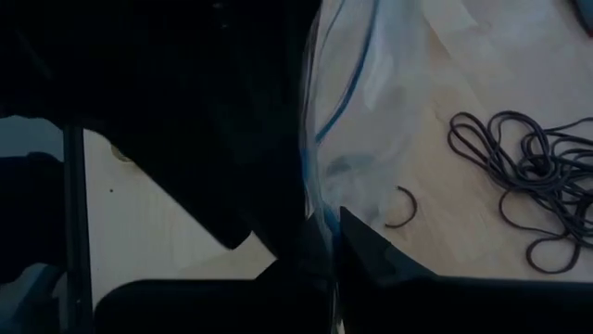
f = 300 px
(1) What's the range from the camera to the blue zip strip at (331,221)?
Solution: Its depth is about 89 millimetres.
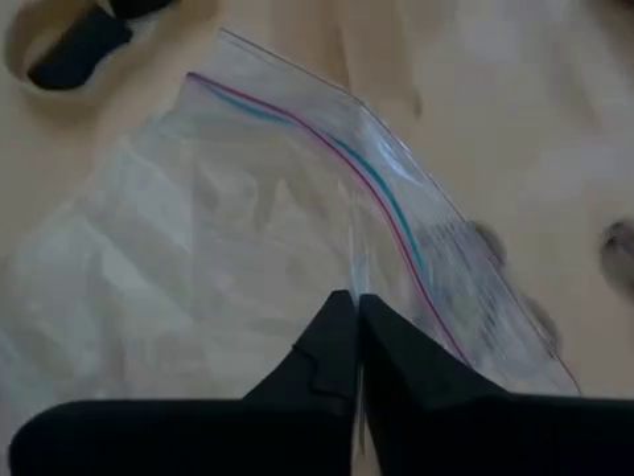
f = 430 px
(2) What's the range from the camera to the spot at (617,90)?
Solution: Its depth is about 302 millimetres.
